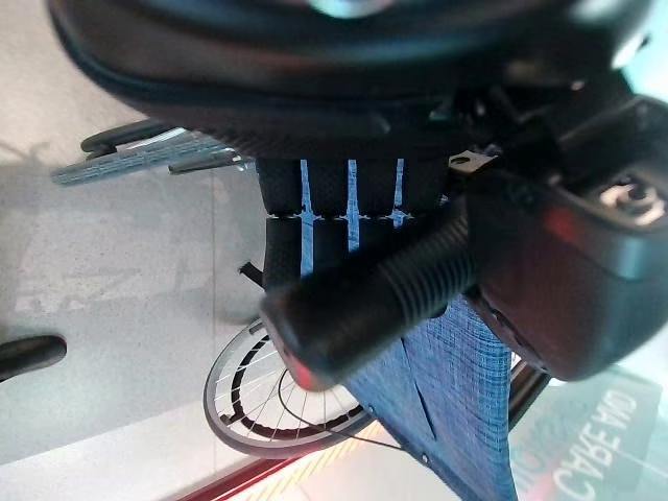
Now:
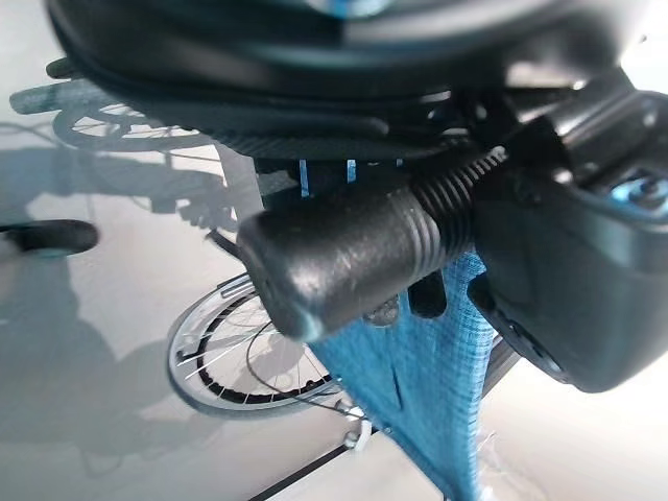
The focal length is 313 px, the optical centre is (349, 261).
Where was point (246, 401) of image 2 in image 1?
[274, 436]
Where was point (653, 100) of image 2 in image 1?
on the gripper
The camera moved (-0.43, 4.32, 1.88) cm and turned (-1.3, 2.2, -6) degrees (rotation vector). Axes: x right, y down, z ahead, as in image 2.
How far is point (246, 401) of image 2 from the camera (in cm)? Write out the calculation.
Same point in image 1: (274, 436)
Lens distortion: small
Corrected for the turn = (274, 436) rotated by (1.3, -2.2, 6) degrees = (245, 419)
Shift in y = 419 - 401 = 18 px
Pixels from centre = 419 - 261 = 158 px
Depth = (focal length * move down - pixels from centre * move ahead) / shift = (313 * 4.32 - 158 * 1.88) / 18 = (1352.16 - 297.04) / 18 = 1055.12 / 18 = 58.6 cm
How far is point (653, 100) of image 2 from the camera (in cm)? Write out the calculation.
Same point in image 1: it moves with the camera, so can't triangulate
Estimated depth ≈ 5.3 cm
